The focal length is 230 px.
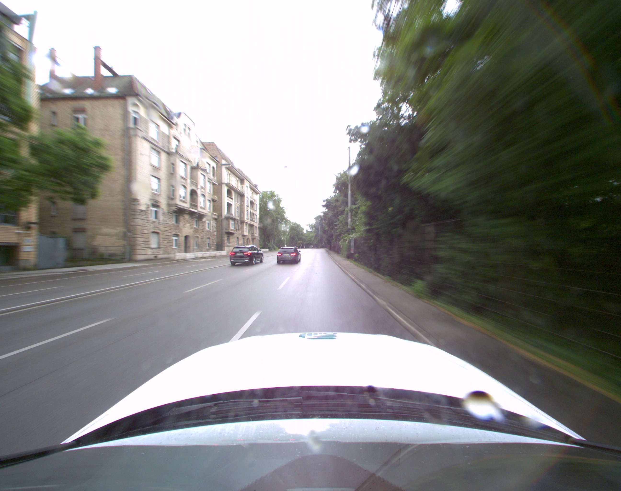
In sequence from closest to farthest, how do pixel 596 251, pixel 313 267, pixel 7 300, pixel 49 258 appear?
pixel 596 251, pixel 7 300, pixel 313 267, pixel 49 258

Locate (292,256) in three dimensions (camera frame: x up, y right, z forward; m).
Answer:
(-1.01, -1.77, 18.74)

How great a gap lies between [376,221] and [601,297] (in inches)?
252

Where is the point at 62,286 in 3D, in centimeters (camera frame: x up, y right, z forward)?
(-177, -1073, 987)

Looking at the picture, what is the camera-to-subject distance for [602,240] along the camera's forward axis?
9.91ft

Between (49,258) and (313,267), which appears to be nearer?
(313,267)

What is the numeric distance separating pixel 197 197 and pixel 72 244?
1518 centimetres

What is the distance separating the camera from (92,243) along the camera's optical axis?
25.5 m

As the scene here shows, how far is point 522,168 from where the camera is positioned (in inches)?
90.4

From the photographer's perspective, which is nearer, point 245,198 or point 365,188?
point 365,188

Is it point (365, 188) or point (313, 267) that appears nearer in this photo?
point (365, 188)

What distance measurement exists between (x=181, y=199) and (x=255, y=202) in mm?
35989

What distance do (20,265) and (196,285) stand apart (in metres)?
22.0

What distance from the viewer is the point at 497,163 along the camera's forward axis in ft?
7.73

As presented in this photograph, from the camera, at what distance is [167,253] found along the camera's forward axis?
99.3 feet

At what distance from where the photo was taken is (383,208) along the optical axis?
8.75 meters

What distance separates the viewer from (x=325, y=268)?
51.0 ft

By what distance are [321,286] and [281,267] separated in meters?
7.62

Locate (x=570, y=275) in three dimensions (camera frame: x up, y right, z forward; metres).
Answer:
(-0.37, 3.10, 2.82)

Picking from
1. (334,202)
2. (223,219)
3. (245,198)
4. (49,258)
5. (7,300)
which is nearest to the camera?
(7,300)

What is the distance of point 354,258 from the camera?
724 inches

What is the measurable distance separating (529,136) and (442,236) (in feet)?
15.1

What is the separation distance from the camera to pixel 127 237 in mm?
25280
